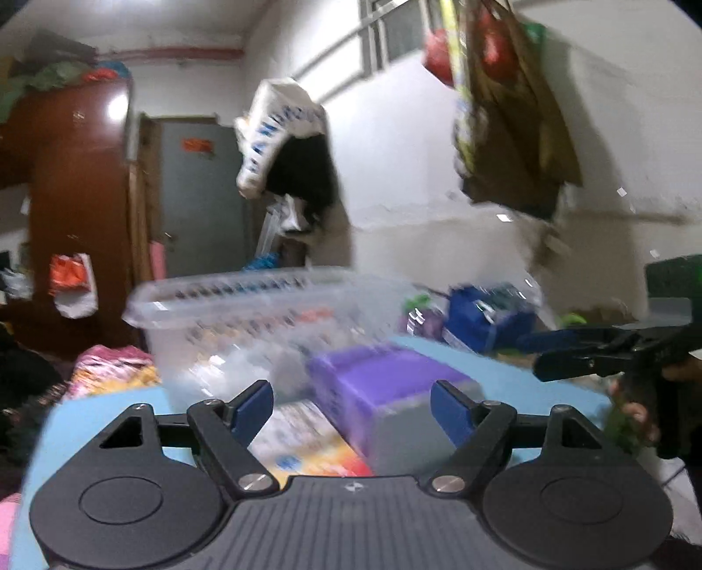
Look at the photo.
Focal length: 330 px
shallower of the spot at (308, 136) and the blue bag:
The blue bag.
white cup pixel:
White cup not visible.
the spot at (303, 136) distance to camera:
137.8 cm.
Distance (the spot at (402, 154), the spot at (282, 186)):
53.0 cm.
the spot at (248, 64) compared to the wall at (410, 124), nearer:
The wall at (410, 124).
